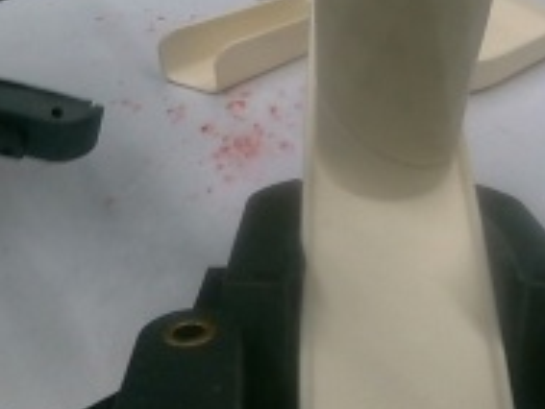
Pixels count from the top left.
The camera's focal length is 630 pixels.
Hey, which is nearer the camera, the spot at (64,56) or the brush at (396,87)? The brush at (396,87).
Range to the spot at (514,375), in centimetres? 7.9 centimetres.
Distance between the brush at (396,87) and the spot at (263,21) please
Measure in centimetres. 22.6 centimetres.
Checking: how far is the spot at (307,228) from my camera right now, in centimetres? 9.6 centimetres.
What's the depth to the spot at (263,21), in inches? 11.8 inches.
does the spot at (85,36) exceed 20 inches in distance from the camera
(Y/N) N.
